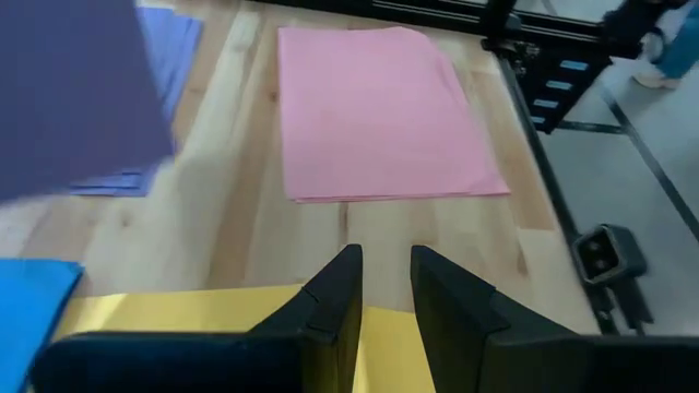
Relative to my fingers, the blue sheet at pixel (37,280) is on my left.
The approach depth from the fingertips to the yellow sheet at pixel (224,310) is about 13.6 centimetres.
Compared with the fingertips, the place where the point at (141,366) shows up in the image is lower.
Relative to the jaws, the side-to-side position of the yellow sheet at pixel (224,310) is 11.2 centimetres left.
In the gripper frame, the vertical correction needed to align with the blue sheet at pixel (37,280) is 9.4 centimetres down.
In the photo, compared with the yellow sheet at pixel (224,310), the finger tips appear higher.
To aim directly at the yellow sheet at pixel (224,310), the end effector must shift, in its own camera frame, down.
